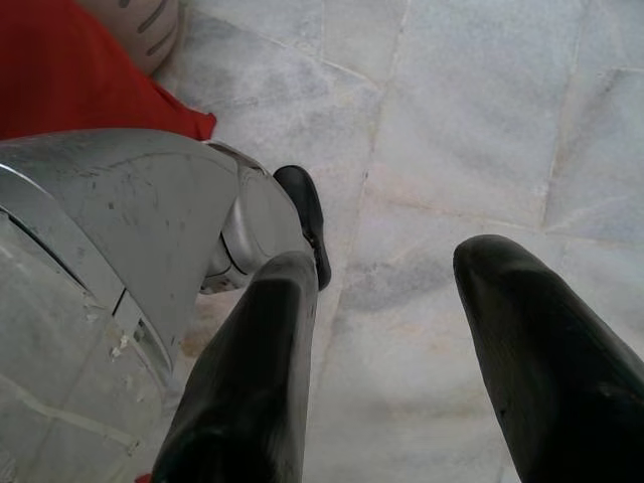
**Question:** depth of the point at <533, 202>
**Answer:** about 60.5 cm

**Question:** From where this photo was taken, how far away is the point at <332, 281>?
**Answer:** about 63.1 cm

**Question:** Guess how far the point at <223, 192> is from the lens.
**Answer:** about 20.7 cm

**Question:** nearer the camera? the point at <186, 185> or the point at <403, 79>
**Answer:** the point at <186, 185>

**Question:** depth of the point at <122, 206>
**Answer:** about 12.4 cm

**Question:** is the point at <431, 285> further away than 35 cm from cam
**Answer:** yes

